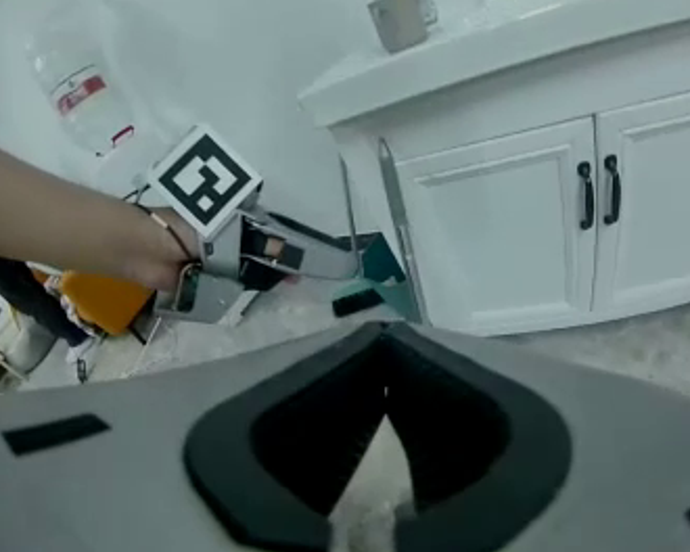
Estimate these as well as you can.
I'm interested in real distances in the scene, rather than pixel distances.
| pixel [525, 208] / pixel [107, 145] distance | 1403 mm |
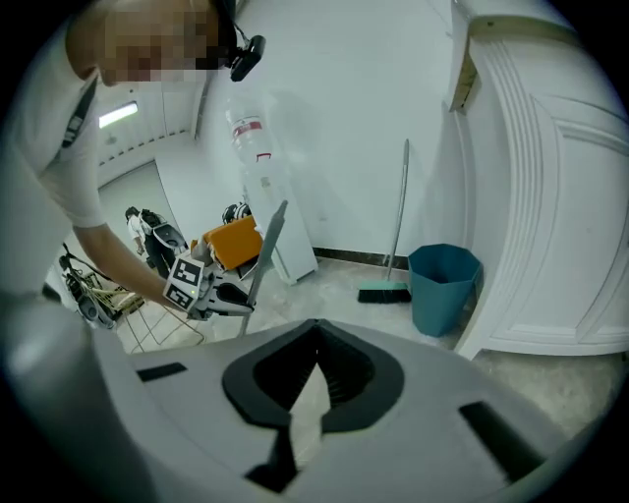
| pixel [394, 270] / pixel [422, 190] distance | 504 mm |
